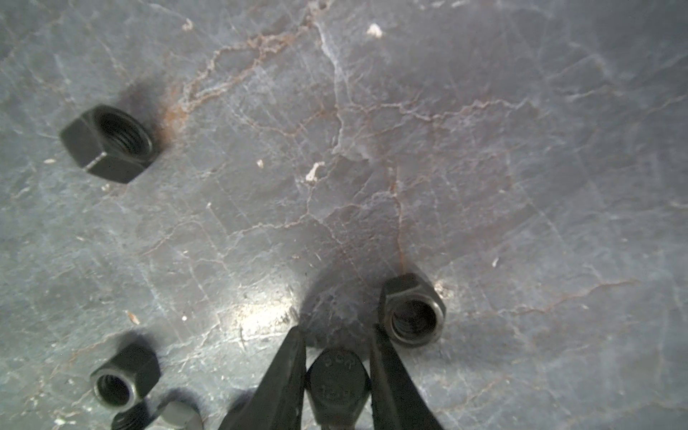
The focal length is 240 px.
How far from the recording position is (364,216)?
3.48 inches

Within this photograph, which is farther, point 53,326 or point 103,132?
point 53,326

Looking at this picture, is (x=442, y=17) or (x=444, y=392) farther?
(x=444, y=392)

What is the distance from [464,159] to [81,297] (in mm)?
166

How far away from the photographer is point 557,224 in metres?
0.08

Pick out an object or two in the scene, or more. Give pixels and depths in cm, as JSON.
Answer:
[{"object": "black screw", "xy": [337, 383], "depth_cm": 8.8}]

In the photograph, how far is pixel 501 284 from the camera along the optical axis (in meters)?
0.09

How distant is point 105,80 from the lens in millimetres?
87

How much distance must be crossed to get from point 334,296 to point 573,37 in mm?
112

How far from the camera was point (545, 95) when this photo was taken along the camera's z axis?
7.6cm

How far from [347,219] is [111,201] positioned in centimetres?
9.4

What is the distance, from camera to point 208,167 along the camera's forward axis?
90mm

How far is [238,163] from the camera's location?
0.09m

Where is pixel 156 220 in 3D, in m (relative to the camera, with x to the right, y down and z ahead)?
(-0.072, 0.005, 0.096)

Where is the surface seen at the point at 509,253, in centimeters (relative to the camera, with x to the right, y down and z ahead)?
(6.2, 1.6, 8.6)

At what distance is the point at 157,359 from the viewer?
10.8cm

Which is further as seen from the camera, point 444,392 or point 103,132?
point 444,392

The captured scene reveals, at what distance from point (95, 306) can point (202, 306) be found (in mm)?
50
